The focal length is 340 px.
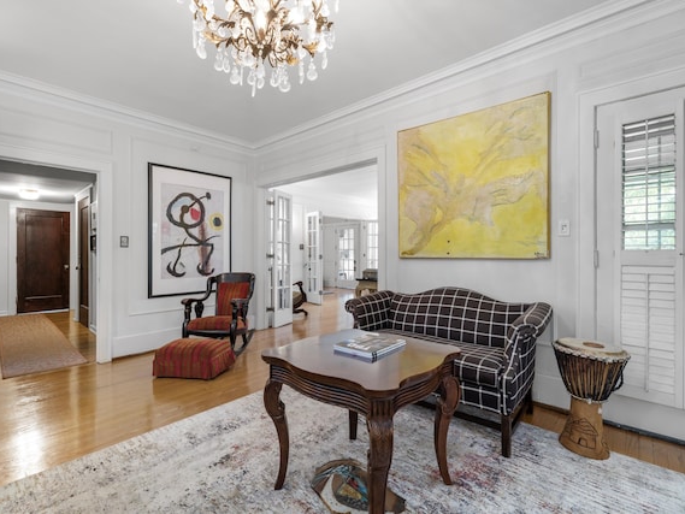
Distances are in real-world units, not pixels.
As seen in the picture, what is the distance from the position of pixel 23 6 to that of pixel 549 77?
3669mm

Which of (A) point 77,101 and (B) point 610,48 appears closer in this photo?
(B) point 610,48

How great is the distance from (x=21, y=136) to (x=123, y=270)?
5.09 feet

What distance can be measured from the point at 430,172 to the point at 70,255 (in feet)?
24.5

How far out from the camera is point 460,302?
9.12 ft

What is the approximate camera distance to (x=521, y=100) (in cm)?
266

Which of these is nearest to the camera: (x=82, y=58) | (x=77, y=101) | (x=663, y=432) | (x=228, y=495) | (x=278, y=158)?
(x=228, y=495)

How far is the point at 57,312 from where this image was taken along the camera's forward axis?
677 centimetres

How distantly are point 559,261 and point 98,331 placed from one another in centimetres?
445

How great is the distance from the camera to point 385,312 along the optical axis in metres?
3.03

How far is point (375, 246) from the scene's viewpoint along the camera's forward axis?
422 inches

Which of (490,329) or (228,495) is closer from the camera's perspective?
(228,495)

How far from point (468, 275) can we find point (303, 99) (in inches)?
94.1

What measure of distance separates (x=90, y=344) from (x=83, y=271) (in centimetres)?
204

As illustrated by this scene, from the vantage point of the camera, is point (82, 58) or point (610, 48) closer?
point (610, 48)

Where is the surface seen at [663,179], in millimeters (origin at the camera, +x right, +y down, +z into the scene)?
(1974, -475, 2154)

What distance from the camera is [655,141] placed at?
7.15 feet

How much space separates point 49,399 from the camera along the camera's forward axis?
264 centimetres

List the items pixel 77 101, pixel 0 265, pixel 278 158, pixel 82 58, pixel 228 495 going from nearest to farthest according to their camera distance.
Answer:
1. pixel 228 495
2. pixel 82 58
3. pixel 77 101
4. pixel 278 158
5. pixel 0 265

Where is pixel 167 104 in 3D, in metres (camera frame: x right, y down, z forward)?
(-1.89, -1.66, 3.60)

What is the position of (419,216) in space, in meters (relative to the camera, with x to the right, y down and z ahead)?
(0.72, -0.38, 3.20)

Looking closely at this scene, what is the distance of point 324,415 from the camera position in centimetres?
238

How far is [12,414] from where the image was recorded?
2.36 metres
